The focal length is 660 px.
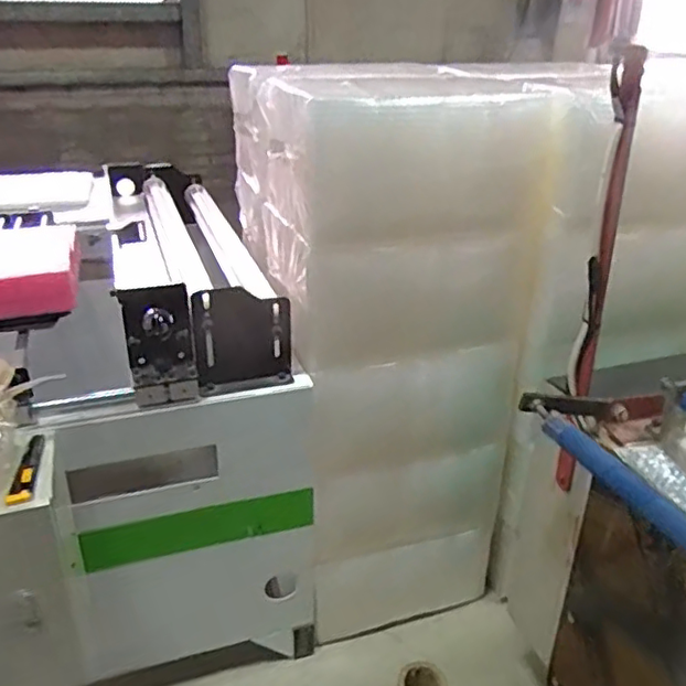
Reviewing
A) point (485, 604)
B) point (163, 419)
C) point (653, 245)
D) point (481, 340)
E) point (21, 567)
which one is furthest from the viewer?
point (485, 604)

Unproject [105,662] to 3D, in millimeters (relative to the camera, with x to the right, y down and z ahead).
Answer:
(-469, 630, 1303)

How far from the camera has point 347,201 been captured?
1169 mm

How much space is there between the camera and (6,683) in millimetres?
1066

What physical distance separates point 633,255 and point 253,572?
1.104 metres

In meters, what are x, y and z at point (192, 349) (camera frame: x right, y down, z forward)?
(-0.277, 0.011, 1.215)

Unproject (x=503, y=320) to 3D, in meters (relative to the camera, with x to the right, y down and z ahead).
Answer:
(0.326, -0.046, 1.344)

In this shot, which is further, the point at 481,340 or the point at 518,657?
the point at 518,657

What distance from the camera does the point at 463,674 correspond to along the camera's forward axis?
158.2 cm

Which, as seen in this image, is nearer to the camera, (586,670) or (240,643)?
(586,670)

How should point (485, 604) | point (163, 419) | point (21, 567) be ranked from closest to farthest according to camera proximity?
1. point (21, 567)
2. point (163, 419)
3. point (485, 604)

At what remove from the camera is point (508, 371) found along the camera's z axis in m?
1.383

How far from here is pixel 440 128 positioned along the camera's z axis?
115.4cm

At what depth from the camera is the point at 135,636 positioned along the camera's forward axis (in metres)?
1.321

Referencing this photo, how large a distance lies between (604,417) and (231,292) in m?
0.665

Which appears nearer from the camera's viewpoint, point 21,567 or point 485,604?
point 21,567

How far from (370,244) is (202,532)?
0.663 metres

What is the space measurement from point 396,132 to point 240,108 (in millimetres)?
582

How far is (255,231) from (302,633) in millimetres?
965

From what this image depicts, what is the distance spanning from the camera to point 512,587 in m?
1.666

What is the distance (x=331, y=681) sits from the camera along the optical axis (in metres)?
1.482

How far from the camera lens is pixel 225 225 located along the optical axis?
2149 mm

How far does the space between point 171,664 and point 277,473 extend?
51.8 cm
